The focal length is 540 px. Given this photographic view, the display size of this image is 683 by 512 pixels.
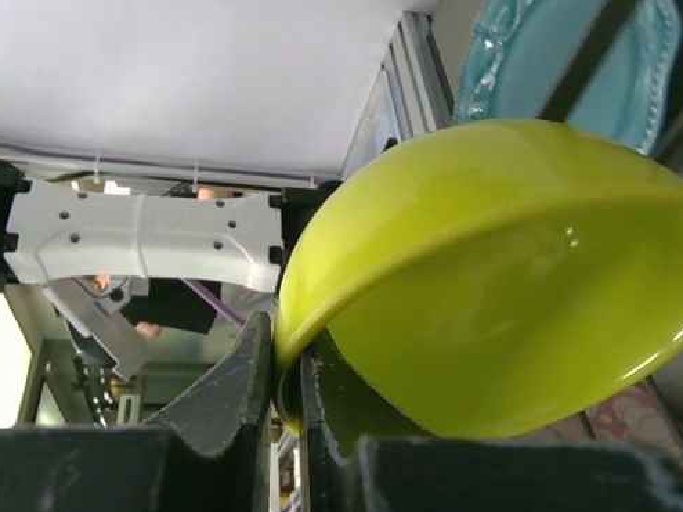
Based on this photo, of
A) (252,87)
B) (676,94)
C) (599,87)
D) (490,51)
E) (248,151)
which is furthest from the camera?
(248,151)

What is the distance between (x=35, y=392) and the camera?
4491 mm

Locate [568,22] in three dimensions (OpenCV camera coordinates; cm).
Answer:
(13.1, -13.4, 31.7)

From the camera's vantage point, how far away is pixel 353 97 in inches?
28.01

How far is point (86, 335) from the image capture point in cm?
64.3

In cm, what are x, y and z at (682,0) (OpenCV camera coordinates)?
(15.4, -11.6, 25.2)

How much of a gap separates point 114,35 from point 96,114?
0.123 m

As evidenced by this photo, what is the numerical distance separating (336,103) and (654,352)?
61.1 centimetres

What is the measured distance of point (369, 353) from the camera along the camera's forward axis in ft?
0.578

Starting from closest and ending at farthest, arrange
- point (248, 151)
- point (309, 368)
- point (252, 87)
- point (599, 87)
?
point (309, 368)
point (599, 87)
point (252, 87)
point (248, 151)

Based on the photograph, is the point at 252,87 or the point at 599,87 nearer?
the point at 599,87

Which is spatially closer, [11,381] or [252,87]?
[252,87]

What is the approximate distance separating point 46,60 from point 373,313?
2.007 feet

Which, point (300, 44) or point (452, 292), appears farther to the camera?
point (300, 44)

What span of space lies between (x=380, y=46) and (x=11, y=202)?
456 mm

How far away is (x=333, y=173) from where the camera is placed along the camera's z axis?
82.0cm

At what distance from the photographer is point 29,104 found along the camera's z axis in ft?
2.136

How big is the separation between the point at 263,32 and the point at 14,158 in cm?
37.7

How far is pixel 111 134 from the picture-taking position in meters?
0.706

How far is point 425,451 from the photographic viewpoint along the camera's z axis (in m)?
0.034

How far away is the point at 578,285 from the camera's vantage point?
171 mm

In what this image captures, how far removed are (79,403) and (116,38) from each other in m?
5.637

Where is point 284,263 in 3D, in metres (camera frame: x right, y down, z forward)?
(-0.043, 0.006, 0.401)
